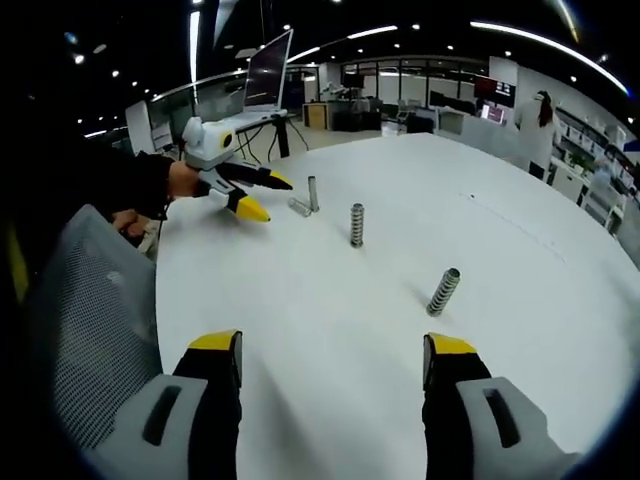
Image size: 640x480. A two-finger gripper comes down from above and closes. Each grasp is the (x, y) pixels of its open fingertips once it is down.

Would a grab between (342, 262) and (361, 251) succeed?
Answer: No

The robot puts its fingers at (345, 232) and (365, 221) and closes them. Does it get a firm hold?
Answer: Yes

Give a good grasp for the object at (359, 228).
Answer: [[342, 227], [370, 228]]

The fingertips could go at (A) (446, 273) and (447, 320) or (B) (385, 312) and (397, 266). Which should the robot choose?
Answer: A

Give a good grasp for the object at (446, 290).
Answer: [[426, 285], [459, 304]]

